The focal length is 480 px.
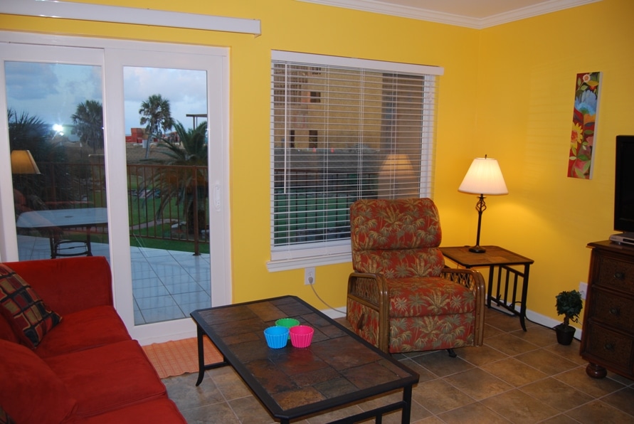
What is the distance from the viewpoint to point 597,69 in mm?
3461

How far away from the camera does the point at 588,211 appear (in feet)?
11.7

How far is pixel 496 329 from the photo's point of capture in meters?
3.88

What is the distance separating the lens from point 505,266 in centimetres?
404

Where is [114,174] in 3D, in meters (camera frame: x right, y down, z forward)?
(-1.35, -0.25, 3.20)

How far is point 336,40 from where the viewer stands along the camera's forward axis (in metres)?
3.74

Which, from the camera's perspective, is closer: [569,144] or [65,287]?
[65,287]

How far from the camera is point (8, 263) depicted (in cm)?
269

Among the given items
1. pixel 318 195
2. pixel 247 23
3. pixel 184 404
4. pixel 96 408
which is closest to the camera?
pixel 96 408

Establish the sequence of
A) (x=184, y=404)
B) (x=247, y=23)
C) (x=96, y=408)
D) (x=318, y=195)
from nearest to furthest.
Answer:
(x=96, y=408) → (x=184, y=404) → (x=247, y=23) → (x=318, y=195)

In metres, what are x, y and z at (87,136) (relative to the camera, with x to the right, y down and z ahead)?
(-1.50, -0.49, 3.14)

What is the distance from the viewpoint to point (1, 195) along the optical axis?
2.96 metres

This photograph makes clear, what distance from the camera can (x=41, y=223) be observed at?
3115mm

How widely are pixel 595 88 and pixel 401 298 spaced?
2.07 meters

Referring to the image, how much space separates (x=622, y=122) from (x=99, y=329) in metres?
3.55

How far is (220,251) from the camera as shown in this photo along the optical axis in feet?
11.9

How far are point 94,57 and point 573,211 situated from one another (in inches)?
140

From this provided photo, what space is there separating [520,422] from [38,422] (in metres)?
2.32

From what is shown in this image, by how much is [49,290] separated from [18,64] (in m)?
1.40

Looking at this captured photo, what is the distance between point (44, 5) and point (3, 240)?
1.45 metres

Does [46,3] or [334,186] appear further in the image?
[334,186]

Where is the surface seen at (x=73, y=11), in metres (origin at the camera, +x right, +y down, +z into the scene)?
(-1.43, -1.18, 2.83)

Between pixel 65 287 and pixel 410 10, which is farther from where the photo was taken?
pixel 410 10
